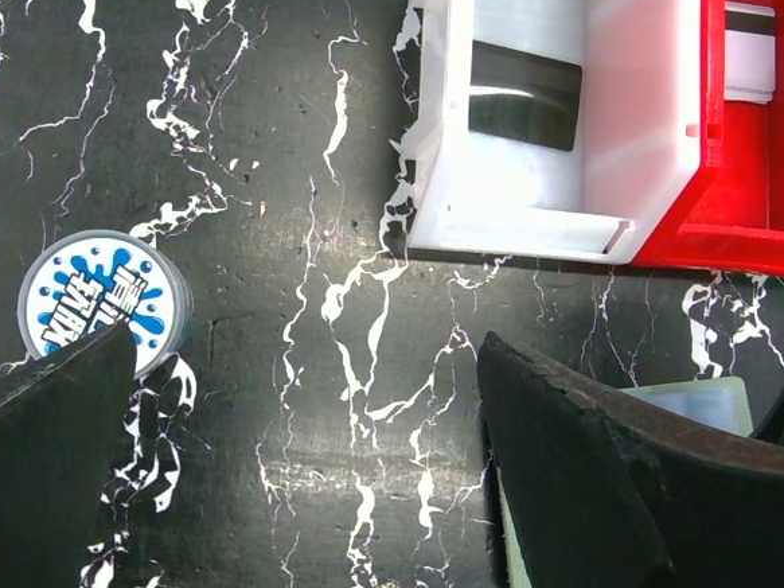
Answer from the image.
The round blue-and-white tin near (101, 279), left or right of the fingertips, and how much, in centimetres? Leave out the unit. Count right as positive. -8.2
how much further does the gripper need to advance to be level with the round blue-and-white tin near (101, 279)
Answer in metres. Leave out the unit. 0.066
